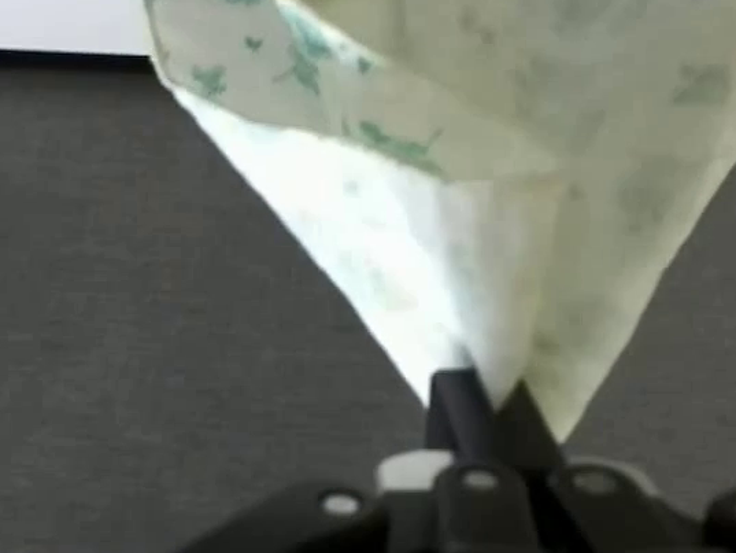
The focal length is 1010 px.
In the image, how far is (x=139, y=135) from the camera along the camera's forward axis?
0.722 metres

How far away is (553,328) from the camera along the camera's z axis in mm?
174

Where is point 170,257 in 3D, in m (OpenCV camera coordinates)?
(-0.128, -0.012, 0.646)

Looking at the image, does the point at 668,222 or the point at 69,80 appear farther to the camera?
the point at 69,80

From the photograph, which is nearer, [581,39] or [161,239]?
[581,39]

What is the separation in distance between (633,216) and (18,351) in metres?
0.484

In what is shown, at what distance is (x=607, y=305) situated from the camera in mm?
176

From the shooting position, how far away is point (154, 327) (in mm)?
606

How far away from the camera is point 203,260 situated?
645 millimetres

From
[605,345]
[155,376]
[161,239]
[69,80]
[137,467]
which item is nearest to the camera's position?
[605,345]

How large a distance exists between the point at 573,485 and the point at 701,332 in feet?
1.738

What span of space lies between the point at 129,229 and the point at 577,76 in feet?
1.701

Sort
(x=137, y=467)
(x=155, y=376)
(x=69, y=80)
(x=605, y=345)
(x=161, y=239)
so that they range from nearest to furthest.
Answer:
(x=605, y=345)
(x=137, y=467)
(x=155, y=376)
(x=161, y=239)
(x=69, y=80)

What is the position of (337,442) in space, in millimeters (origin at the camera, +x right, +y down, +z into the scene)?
(-17, 93, 556)

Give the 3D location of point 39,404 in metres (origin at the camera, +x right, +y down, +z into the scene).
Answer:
(-0.188, 0.073, 0.561)

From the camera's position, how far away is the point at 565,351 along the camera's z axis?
17.5cm

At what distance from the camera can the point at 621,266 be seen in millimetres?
177

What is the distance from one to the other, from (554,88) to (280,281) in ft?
1.540

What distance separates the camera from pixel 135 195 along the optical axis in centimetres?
68.0

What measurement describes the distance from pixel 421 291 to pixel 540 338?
0.023 meters

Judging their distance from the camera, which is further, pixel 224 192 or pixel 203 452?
pixel 224 192

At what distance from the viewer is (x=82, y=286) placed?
624 mm

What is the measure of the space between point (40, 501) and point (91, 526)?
0.032 m
